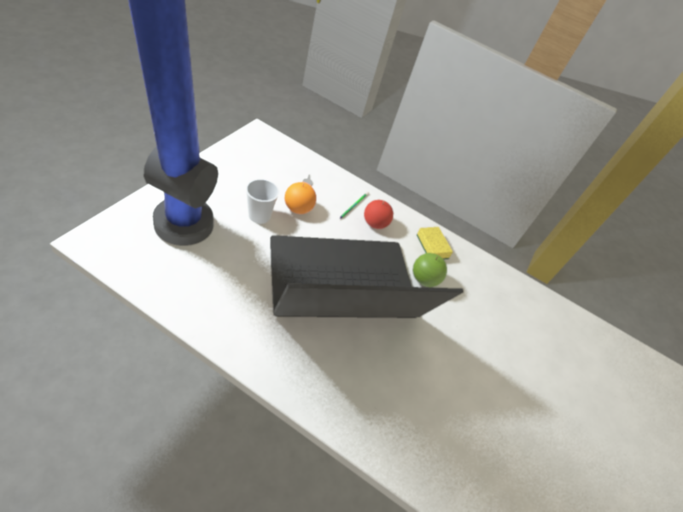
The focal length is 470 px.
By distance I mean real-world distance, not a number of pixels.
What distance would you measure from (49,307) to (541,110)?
6.960ft

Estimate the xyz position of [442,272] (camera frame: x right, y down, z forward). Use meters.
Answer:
(0.225, 0.037, 1.043)

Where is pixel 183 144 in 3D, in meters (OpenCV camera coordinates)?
(-0.279, -0.197, 0.829)

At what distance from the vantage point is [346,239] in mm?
1111

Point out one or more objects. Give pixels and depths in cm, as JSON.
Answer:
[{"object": "cup", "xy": [261, 192], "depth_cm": 109.7}, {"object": "sponge", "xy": [434, 241], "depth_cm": 115.1}, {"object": "laptop", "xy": [347, 270], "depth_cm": 104.8}]

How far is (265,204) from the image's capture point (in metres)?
1.04

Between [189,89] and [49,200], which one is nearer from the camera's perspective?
[189,89]

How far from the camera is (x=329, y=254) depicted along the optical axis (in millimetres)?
1067

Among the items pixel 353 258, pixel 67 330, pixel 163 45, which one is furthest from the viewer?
pixel 67 330

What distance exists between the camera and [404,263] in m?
1.10

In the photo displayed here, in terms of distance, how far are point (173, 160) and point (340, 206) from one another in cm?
46.4

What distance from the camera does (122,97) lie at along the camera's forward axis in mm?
2582

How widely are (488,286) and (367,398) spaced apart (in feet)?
1.47

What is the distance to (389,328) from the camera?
98.9cm

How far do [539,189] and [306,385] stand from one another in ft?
5.88

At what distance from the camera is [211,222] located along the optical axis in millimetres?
1022

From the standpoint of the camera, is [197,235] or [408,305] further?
[197,235]

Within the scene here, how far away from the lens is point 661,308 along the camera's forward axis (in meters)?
2.46
